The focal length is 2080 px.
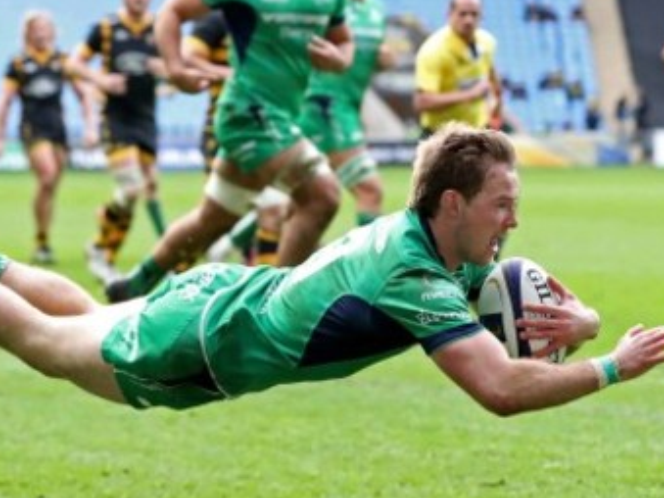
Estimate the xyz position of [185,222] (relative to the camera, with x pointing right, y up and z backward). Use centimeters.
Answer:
(-87, 16, -1223)

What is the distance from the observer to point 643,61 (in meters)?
56.8

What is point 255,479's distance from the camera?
7.71 m

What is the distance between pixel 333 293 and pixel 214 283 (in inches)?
23.5

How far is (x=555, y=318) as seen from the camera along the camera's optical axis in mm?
6009

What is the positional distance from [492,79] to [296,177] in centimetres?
525

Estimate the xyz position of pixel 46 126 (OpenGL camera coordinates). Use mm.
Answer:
(-2794, 1196, -20248)

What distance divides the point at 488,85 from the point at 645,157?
35.9m

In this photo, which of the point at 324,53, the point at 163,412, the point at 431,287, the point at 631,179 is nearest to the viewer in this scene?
the point at 431,287

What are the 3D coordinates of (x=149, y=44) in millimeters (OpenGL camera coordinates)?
(-1678, 1886, -19107)

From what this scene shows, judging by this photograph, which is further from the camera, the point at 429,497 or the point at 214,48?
the point at 214,48

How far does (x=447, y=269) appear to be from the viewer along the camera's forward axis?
5852 mm

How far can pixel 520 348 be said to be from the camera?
6063 millimetres

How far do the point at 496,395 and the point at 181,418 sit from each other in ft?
12.9

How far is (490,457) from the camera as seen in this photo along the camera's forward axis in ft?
26.8

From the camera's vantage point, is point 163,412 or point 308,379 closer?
point 308,379

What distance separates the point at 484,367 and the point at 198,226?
6682 millimetres

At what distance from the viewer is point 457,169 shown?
574 centimetres

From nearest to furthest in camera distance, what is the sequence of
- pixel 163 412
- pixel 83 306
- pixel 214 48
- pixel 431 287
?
pixel 431 287 < pixel 83 306 < pixel 163 412 < pixel 214 48

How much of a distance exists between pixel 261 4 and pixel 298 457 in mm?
4133

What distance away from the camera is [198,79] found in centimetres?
1187

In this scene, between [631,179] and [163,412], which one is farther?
[631,179]

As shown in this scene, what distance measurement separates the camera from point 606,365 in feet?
18.5
